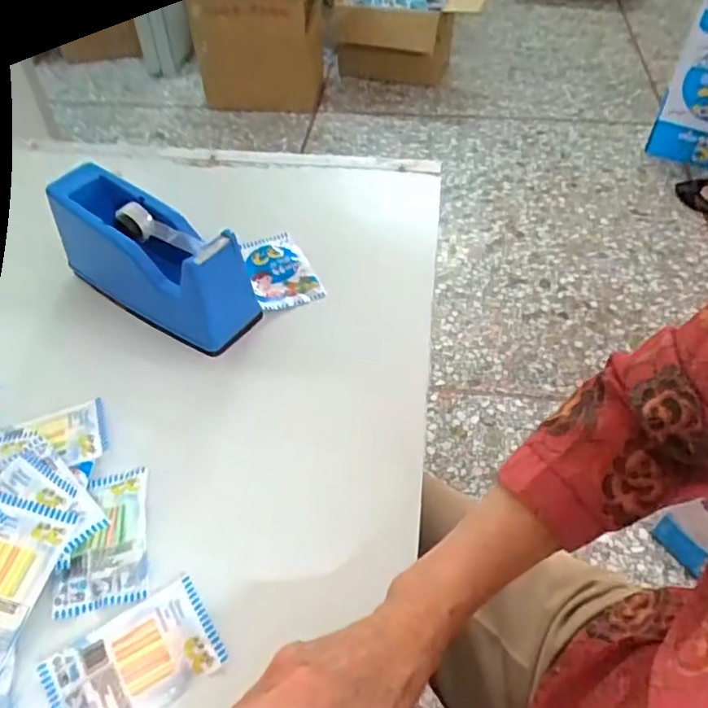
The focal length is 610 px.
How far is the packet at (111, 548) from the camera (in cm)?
43.5
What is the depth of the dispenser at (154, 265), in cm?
57.2
